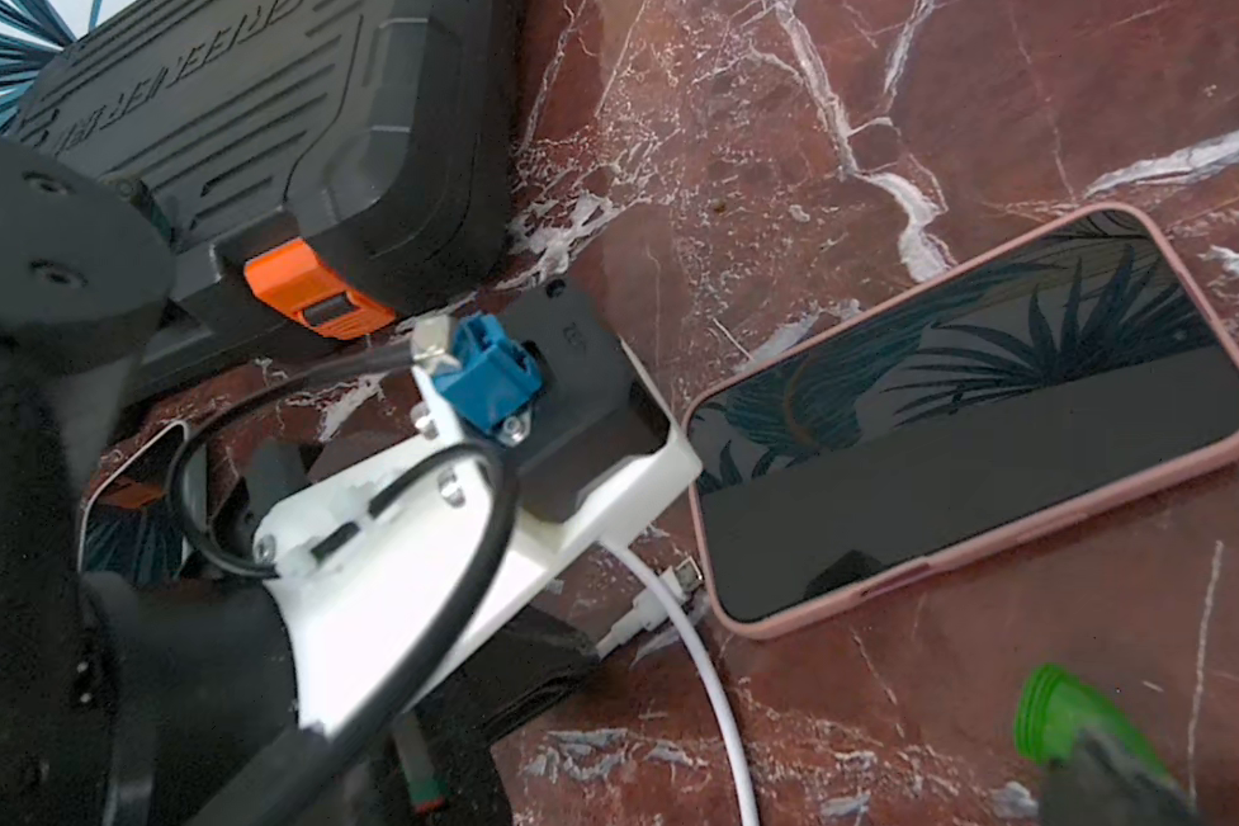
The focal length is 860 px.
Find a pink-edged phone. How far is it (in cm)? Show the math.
Position in the image: (1043, 388)
Opposite edges: (694, 512), (1213, 314)
Size in pixels = √((1213 − 694)² + (512 − 314)²) = 555 px
Actual size ≈ 15.0 cm
Distance = focal length × actual size ÷ size in pixels = 860 × 15.0 ÷ 555 = 23.2 cm
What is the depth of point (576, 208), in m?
0.37
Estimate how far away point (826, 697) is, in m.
0.23
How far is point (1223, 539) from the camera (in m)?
0.20
